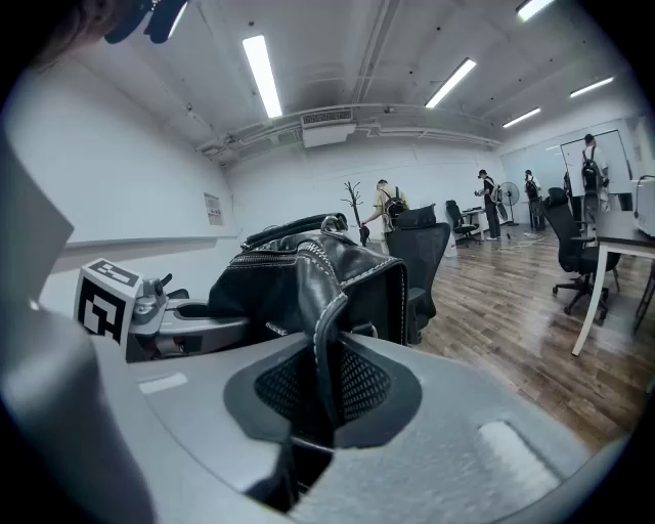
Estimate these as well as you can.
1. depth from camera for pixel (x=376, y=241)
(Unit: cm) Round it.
Roughly 234 centimeters from the viewpoint.
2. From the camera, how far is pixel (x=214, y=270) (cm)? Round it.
205 centimeters or so.
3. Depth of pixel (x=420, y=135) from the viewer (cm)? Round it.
The camera is 254 centimeters from pixel (x=420, y=135).
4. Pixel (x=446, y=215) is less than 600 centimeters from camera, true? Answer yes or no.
yes
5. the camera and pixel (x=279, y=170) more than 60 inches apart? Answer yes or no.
yes
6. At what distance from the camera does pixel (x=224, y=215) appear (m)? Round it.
Somewhere near 2.51 meters.
